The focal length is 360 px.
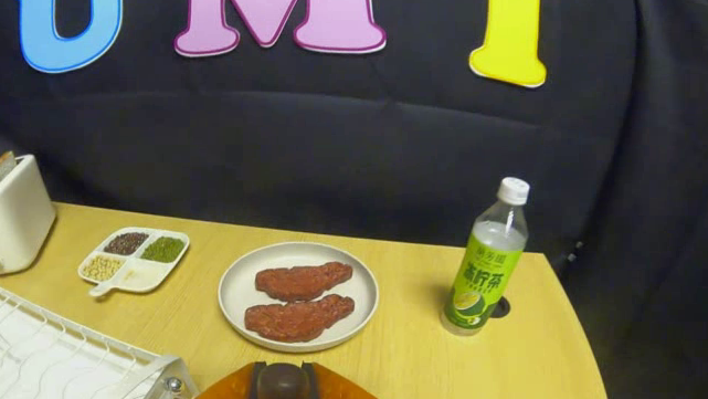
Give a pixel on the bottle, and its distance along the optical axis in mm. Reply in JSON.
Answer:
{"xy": [486, 262], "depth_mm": 340}

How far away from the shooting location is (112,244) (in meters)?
0.471

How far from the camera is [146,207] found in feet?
2.097

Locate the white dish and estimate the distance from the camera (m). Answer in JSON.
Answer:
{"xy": [239, 295], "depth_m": 0.411}

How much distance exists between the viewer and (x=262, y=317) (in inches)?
14.53

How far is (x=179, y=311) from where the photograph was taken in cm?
38.4

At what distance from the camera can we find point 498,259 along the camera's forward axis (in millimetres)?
333

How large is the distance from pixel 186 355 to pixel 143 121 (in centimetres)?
46.8

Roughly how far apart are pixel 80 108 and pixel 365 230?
2.026 ft

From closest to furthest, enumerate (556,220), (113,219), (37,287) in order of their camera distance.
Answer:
1. (37,287)
2. (113,219)
3. (556,220)

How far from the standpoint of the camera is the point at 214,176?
607 mm

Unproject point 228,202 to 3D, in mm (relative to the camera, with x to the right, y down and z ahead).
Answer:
(-229, 5, 633)

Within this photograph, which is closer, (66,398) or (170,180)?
(66,398)

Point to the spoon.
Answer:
[283, 395]

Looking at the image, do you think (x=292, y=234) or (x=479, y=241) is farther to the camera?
(x=292, y=234)

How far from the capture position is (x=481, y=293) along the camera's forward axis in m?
0.353

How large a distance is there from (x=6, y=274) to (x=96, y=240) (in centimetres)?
19.3

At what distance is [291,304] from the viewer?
0.393 m

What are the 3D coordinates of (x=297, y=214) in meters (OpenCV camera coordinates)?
(-0.101, 0.032, 0.644)

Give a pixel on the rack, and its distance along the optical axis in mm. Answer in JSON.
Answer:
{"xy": [13, 373], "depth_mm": 226}

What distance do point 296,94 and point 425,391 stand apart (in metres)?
0.496

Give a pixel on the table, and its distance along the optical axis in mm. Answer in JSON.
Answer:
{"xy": [521, 384], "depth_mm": 316}
